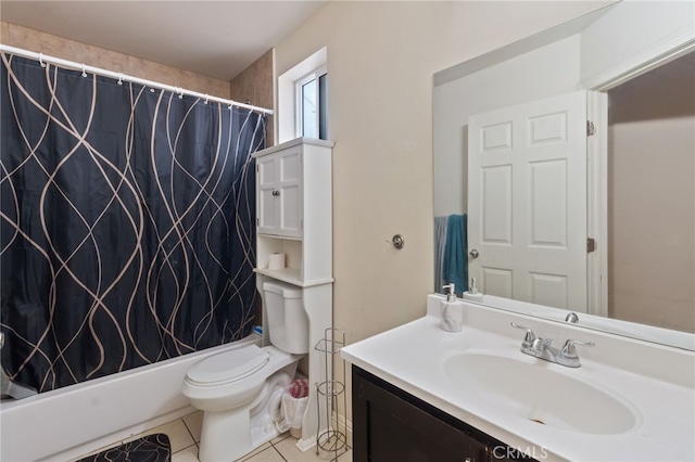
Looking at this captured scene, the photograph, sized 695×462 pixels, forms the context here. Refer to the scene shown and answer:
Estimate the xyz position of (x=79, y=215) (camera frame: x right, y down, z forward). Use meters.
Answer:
(-1.37, -0.08, 1.64)

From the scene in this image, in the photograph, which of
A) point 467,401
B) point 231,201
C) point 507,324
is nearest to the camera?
point 467,401

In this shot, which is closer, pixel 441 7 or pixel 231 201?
pixel 441 7

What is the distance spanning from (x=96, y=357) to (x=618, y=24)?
261 cm

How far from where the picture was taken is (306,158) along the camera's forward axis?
1.67 meters

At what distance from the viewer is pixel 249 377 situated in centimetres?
161

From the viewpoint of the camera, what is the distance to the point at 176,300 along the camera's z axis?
1.95 metres

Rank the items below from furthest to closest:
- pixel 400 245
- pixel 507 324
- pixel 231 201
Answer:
pixel 231 201, pixel 400 245, pixel 507 324

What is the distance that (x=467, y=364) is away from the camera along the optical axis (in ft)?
3.30

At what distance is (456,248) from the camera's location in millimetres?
1273

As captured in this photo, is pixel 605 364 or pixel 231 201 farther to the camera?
pixel 231 201

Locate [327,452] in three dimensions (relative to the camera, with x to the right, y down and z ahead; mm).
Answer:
(-105, 1163, 1672)

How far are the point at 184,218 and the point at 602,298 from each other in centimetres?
204

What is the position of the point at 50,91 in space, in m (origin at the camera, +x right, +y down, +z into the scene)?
(-1.44, -0.68, 1.55)

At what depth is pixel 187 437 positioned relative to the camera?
70.2 inches

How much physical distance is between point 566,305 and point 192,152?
2035 mm

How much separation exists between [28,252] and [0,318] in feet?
1.07

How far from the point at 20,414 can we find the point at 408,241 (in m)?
1.96

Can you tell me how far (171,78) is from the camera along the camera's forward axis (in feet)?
8.10

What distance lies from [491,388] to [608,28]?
3.71 ft

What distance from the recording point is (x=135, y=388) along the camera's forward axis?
1774 mm

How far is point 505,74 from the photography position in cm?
114

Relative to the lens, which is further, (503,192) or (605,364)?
(503,192)
